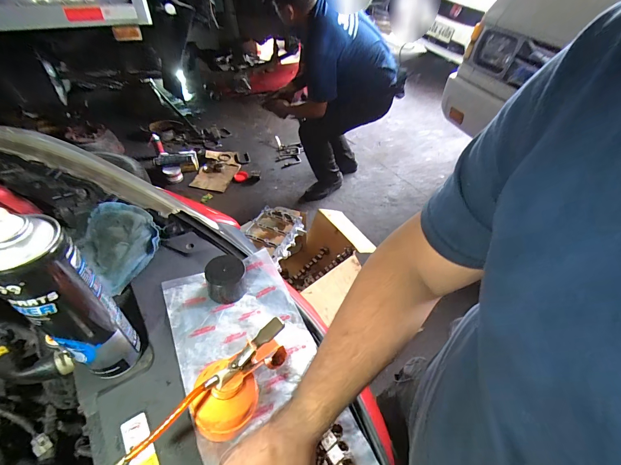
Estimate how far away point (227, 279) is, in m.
0.456
